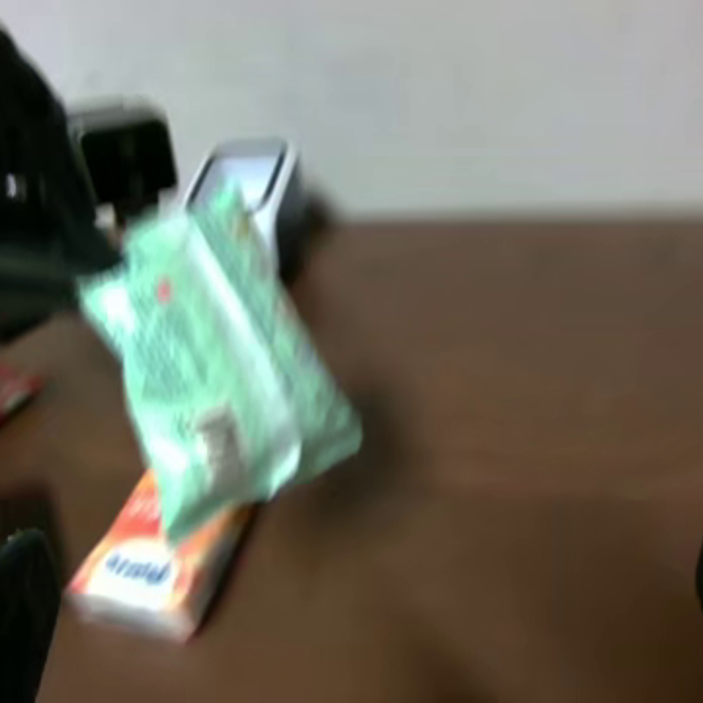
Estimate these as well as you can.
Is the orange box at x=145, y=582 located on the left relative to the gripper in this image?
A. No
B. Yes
B
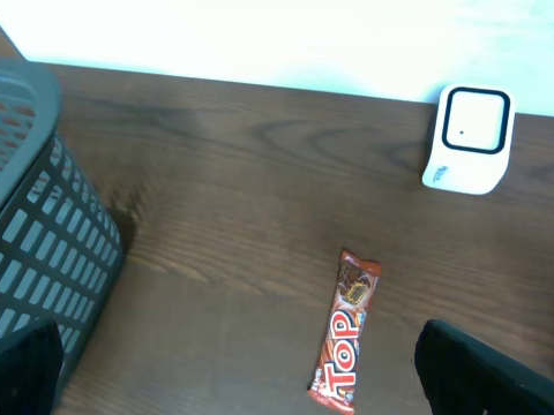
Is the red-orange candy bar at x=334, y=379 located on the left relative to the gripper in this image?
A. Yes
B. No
B
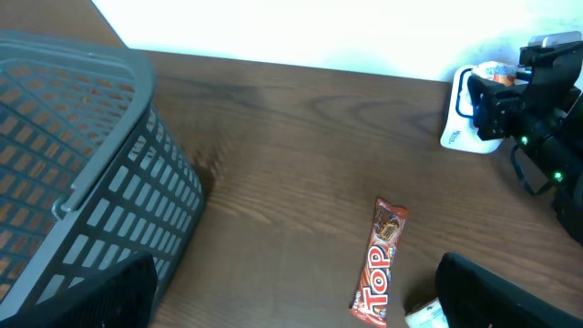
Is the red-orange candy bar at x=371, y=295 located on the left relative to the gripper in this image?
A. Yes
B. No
B
